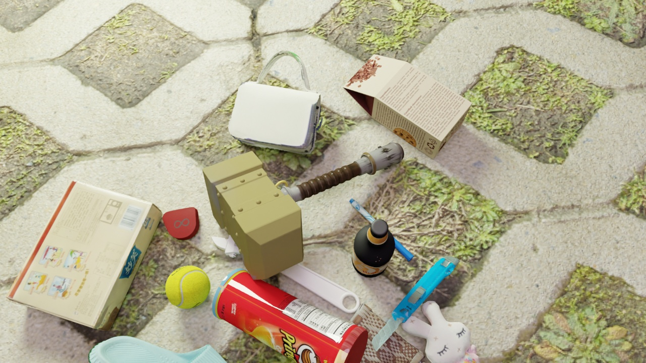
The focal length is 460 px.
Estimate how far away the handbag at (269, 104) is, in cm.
82.4
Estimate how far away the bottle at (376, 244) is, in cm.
67.1
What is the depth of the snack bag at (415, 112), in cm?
83.0
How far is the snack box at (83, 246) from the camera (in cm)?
74.3
